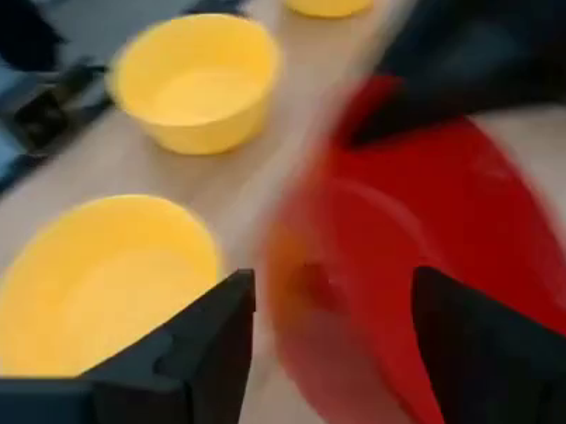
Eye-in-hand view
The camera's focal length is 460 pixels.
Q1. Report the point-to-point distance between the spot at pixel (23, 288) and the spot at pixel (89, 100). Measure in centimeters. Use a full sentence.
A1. A straight line from the spot at pixel (23, 288) to the spot at pixel (89, 100) would be 17.3 centimeters long.

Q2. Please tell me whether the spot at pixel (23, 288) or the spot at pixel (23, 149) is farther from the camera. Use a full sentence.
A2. Comparing how far the spot at pixel (23, 288) and the spot at pixel (23, 149) are from the camera, the farther is the spot at pixel (23, 149).

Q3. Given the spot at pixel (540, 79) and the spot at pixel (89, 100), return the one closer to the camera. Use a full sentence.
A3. Between the spot at pixel (540, 79) and the spot at pixel (89, 100), the one more in the foreground is the spot at pixel (540, 79).

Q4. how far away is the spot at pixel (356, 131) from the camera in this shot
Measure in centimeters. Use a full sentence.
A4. Relative to the camera, the spot at pixel (356, 131) sits at a depth of 14.2 centimeters.

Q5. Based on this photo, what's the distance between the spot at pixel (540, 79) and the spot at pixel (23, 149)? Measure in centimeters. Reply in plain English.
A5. Straight-line distance, the spot at pixel (540, 79) to the spot at pixel (23, 149): 31.5 centimeters.

